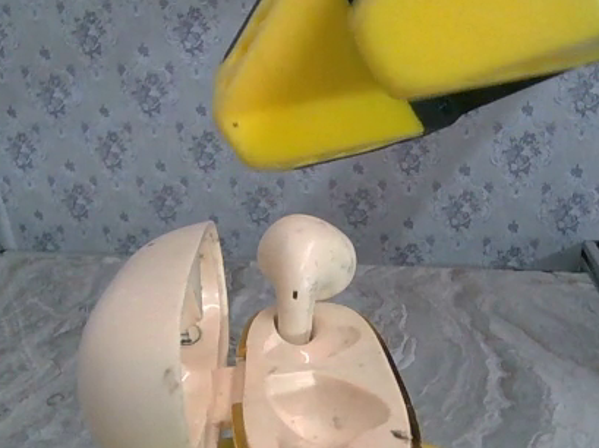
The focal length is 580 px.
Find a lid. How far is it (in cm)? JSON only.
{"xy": [154, 340], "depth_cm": 7.2}
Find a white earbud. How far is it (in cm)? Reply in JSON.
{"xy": [303, 255], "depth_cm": 9.0}
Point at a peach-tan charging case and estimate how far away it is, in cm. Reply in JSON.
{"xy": [317, 410], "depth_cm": 8.0}
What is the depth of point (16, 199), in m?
0.718
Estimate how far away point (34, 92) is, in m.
0.637
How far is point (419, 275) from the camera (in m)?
0.573
